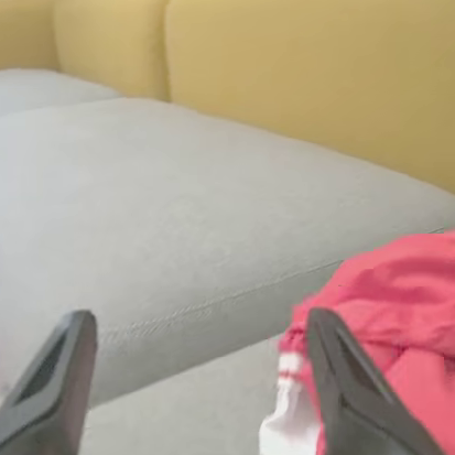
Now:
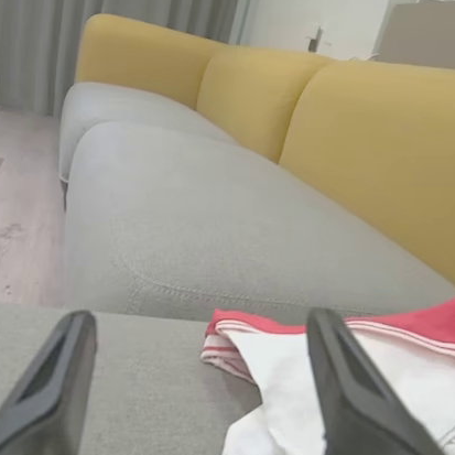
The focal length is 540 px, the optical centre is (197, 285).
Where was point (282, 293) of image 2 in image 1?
[250, 278]
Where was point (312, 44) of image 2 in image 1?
out of view
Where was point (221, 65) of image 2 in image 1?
[69, 12]
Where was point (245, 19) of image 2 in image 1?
out of view
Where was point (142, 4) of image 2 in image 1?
out of view
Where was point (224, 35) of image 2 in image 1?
out of view
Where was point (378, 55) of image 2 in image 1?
out of view
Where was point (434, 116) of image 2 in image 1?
out of view
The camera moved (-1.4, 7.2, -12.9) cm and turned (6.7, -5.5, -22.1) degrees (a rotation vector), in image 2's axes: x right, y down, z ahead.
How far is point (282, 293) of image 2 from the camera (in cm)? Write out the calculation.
Same point in image 1: (250, 278)
Lens distortion: small
With the camera's turn undone = (250, 278) rotated by (-6.7, 5.5, 22.1) degrees = (289, 371)
Parallax in y = 371 - 293 = 78 px
Pixels from centre = 371 - 285 = 86 px
Depth = (focal length * move down - pixels from centre * move ahead) / parallax = (540 * 7.2 - 86 * (-12.9)) / 78 = (3888 - (-1109.4)) / 78 = 4997.4 / 78 = 64.1 cm
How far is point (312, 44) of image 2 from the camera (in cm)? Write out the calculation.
Same point in image 1: out of view, so can't triangulate
Depth by eye ≈ 225.9 cm
